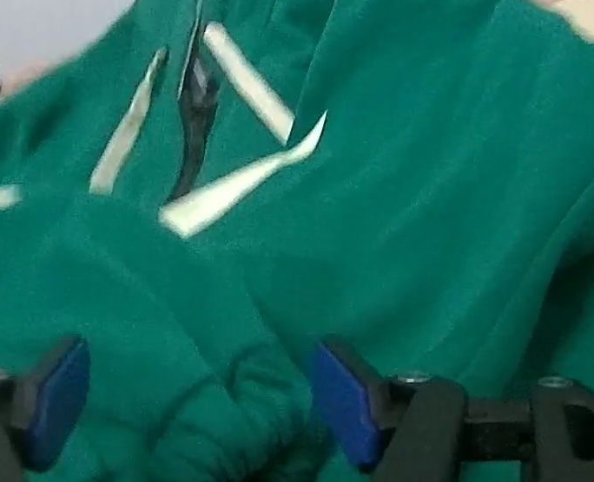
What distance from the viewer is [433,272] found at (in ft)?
0.708

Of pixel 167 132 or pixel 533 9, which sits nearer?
pixel 533 9

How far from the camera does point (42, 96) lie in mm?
472

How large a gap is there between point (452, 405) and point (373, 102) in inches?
9.85

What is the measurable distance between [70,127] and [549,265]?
0.369m

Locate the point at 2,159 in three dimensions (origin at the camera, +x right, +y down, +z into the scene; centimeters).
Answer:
(-21.3, -5.8, 43.8)

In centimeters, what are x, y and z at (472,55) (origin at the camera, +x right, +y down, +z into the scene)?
(8.5, -8.5, 29.2)

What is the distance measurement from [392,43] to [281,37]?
90mm

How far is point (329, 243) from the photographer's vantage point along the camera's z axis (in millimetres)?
251

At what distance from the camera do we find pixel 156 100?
1.442 feet

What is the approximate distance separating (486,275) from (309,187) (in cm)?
12.3

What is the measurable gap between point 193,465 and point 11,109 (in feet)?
1.335

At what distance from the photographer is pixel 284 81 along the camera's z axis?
0.374 metres

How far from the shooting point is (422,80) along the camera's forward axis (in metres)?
0.310

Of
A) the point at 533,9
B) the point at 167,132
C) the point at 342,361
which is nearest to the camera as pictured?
the point at 342,361

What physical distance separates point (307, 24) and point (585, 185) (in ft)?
0.867

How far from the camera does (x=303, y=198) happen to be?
0.936ft

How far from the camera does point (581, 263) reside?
19.6cm

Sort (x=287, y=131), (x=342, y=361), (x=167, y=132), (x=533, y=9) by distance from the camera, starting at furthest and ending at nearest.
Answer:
1. (x=167, y=132)
2. (x=287, y=131)
3. (x=533, y=9)
4. (x=342, y=361)

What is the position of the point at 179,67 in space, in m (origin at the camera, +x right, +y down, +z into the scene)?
(-0.084, -0.127, 0.458)

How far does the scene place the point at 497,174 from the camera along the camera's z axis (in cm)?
22.4
